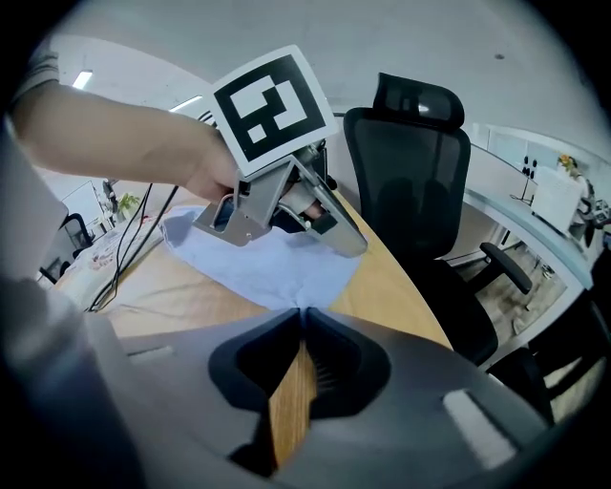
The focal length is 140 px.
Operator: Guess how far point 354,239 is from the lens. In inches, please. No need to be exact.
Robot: 5 inches
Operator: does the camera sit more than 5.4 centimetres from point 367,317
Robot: Yes
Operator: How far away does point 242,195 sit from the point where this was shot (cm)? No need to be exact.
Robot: 9 centimetres
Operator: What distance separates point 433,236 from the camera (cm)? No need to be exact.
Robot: 46 centimetres
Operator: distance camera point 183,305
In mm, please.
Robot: 127 millimetres
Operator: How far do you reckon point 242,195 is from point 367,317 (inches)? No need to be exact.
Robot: 6 inches
